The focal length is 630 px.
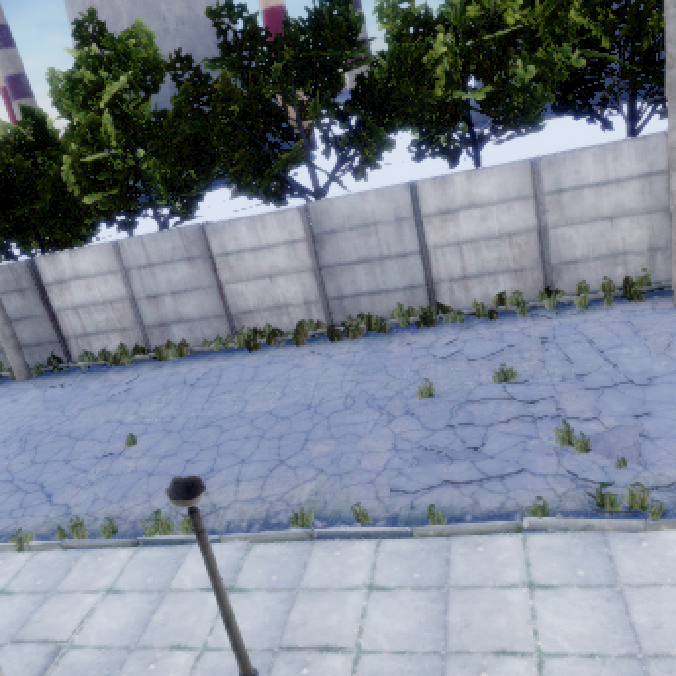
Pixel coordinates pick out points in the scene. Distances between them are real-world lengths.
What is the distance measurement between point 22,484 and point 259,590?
7.20 meters

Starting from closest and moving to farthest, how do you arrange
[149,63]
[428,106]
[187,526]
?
[187,526]
[428,106]
[149,63]

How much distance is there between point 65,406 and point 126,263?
4.68 meters

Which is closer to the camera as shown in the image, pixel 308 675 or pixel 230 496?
pixel 308 675

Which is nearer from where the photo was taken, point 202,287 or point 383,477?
point 383,477

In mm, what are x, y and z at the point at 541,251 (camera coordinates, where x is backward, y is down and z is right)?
(-16483, -2264, 5241)

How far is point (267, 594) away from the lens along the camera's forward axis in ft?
28.0

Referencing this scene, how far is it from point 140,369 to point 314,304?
5641mm

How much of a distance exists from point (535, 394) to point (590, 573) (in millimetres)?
4719

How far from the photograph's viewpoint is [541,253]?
1650 centimetres

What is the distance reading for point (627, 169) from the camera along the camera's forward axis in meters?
15.4

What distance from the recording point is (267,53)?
65.3 feet

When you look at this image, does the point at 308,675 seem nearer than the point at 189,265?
Yes

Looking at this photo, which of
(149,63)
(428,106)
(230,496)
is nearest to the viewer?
(230,496)

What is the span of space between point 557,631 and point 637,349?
7638mm

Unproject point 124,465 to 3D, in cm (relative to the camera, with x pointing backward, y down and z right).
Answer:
(-1299, 265, -450)

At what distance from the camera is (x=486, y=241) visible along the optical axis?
54.6 ft

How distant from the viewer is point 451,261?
17012 mm

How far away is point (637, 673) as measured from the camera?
6.47m

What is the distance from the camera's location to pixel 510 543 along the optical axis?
8.54 meters

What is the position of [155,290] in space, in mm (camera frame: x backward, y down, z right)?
(-19012, -1473, -5641)

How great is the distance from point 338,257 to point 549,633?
12.1 meters

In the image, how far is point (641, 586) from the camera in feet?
24.5
